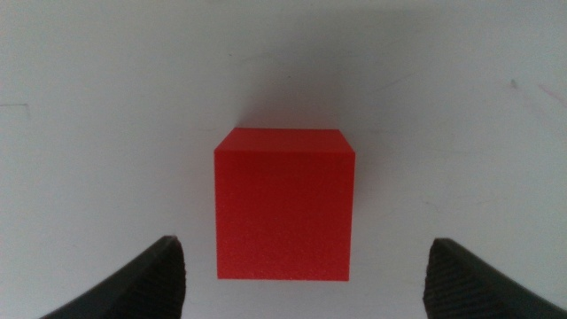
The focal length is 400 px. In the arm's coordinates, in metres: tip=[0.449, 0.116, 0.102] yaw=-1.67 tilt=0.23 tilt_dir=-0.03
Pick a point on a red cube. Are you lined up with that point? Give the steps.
Red cube: at (284, 168)
Where the gripper would land: (300, 244)
Offset right in the picture ≈ -0.006 m
Offset up in the picture ≈ 0.028 m
Picture right, in the arm's axes = (cos(yaw), sin(yaw)) = (cos(-1.67), sin(-1.67)) = (-0.099, -0.995)
Picture up, in the arm's axes = (-sin(yaw), cos(yaw)) = (0.995, -0.099)
Move = offset right * picture right + offset up * picture up = -0.006 * (-0.099, -0.995) + 0.028 * (0.995, -0.099) = (0.028, 0.003) m
Goal = tip + move = (0.449, 0.116) + (0.028, 0.003) = (0.477, 0.119) m
Length of the move = sqrt(0.028^2 + 0.003^2) = 0.028 m
Lined up (within 0.02 m)? 0.028 >= 0.02, so no
